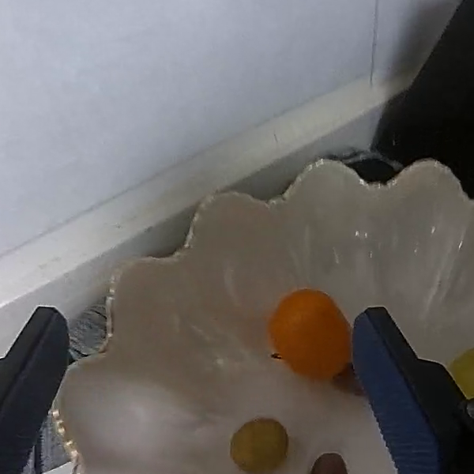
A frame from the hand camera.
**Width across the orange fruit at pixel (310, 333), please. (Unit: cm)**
4 centimeters

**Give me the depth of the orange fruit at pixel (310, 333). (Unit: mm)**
218 millimeters

